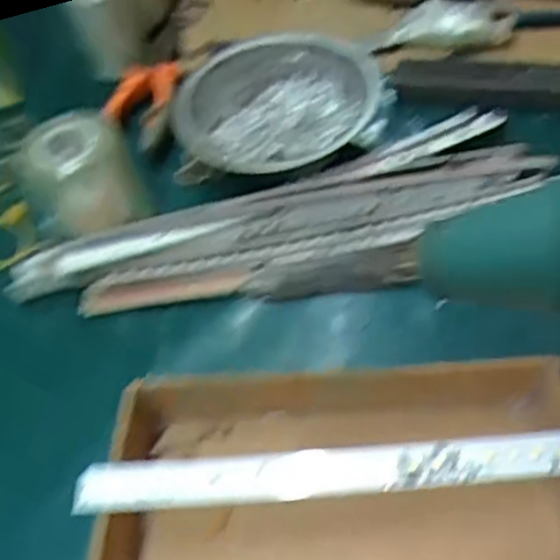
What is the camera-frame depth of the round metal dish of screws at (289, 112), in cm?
43.3
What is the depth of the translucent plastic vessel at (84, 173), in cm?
39.8
